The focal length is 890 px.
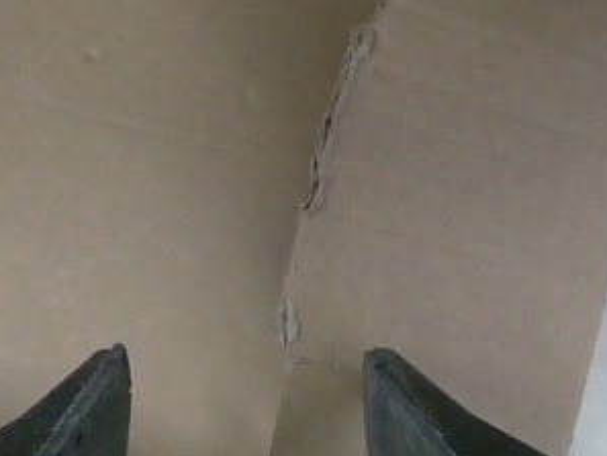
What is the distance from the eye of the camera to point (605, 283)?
16.7 centimetres

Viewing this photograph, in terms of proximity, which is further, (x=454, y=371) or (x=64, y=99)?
(x=64, y=99)

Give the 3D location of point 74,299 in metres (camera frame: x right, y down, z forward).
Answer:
(-0.060, 0.019, 0.231)

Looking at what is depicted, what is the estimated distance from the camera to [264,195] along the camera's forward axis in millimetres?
237

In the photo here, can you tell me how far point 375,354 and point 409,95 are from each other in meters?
0.047

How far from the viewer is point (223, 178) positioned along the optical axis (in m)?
0.236

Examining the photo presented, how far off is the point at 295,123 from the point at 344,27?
30 millimetres

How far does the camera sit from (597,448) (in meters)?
0.242

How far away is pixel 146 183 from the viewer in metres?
0.234

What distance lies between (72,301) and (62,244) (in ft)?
0.050

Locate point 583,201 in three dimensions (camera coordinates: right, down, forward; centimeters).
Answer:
(5.1, -0.5, 16.6)

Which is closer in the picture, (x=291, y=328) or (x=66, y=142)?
(x=291, y=328)

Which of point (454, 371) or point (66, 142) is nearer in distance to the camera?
point (454, 371)

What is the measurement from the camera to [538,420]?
6.46 inches

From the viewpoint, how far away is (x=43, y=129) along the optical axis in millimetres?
232

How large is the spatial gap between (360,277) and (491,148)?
0.034 metres

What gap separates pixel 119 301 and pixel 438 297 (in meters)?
0.102

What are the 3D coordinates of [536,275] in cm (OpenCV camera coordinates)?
(4.2, 0.8, 16.4)

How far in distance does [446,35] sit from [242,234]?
0.093 meters

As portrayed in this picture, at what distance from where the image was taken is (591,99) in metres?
0.166

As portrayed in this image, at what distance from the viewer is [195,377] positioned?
23.3 centimetres
